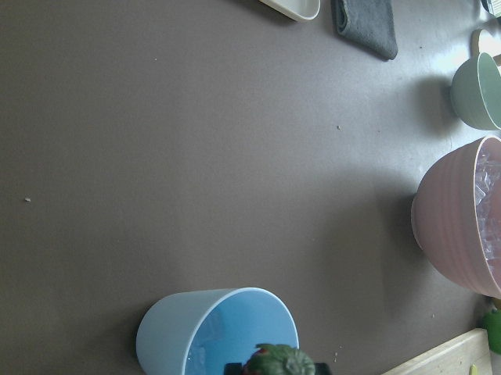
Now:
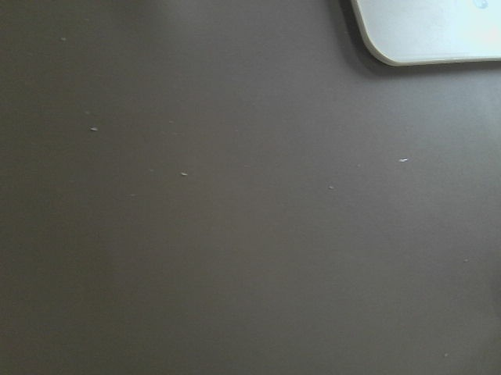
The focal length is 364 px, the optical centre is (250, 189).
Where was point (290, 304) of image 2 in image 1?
out of view
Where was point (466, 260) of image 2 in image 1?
[73, 207]
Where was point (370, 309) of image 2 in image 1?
out of view
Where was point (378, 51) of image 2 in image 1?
out of view
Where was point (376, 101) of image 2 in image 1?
out of view
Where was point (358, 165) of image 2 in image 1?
out of view
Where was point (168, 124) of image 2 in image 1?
out of view
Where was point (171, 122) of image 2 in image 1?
out of view
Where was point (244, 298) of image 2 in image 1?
out of view
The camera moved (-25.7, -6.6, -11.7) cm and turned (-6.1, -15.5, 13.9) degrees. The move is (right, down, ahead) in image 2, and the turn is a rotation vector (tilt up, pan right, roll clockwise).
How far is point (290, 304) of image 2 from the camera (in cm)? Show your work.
Same point in image 1: out of view, so can't triangulate
Depth ≈ 28.8 cm
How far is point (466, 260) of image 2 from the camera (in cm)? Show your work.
Same point in image 1: (73, 207)
Lens distortion: small
With the camera's turn undone = (73, 207) rotated by (6.1, 15.5, -13.9) degrees = (187, 196)
Disparity in x = 187 - 466 = -279 px
Pixels from centre = 187 - 250 = -63 px
Depth = (focal length * move right - pixels from centre * move ahead) / disparity = (364 * (-25.7) - (-63) * (-11.7)) / (-279) = (-9354.8 - 737.1) / (-279) = -10091.9 / (-279) = 36.2 cm
